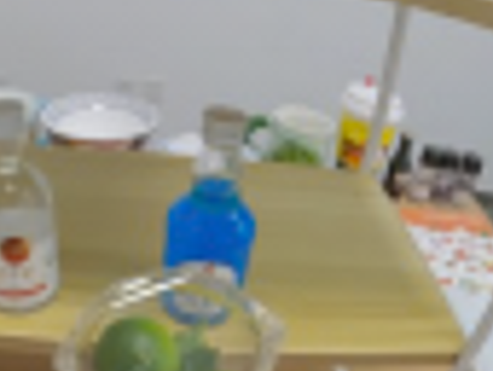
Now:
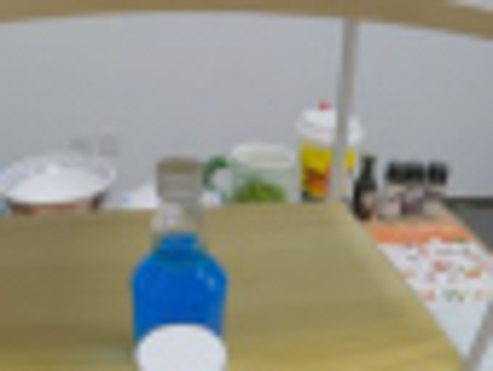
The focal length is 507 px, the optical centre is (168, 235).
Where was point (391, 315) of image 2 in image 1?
[404, 288]
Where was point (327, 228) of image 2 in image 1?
[356, 198]
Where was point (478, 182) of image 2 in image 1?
out of view
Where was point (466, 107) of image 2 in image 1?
out of view
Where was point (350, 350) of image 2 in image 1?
[361, 313]
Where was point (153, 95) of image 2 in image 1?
[203, 48]
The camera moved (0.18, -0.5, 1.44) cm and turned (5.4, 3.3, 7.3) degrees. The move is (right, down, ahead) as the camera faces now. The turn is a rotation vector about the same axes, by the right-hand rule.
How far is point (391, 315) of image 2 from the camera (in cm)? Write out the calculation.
Same point in image 1: (404, 288)
Lens distortion: too large to triangulate
Depth: about 26.1 cm
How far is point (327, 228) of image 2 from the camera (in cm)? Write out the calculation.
Same point in image 1: (356, 198)
Lens distortion: too large to triangulate
Depth: about 34.9 cm
